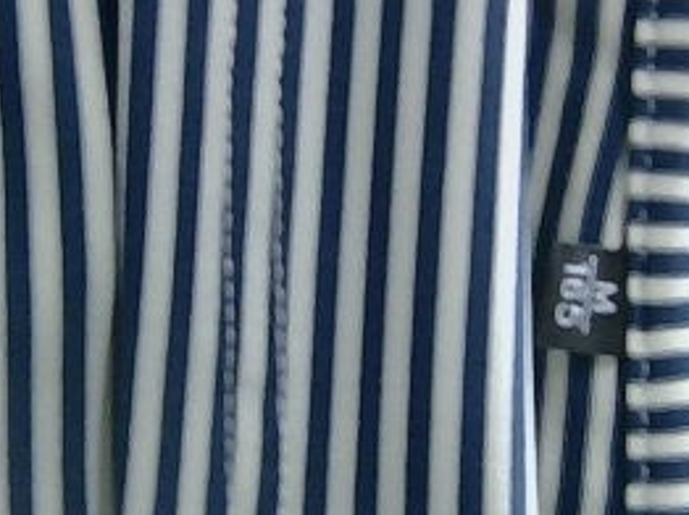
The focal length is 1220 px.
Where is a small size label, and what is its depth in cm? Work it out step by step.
Position in the image: (582, 282)
Endpoints: (579, 245), (579, 353)
Size in pixels = 353 - 245 = 108 px
True size ≈ 1.4 cm
Distance from the camera = focal length × true size / size in pixels = 1220 × 1.4 / 108 = 15.8 cm
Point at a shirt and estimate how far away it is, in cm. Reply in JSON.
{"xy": [51, 500], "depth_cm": 14.7}
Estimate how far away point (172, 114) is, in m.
0.14
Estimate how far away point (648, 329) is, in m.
0.16
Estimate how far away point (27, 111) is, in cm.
14.5
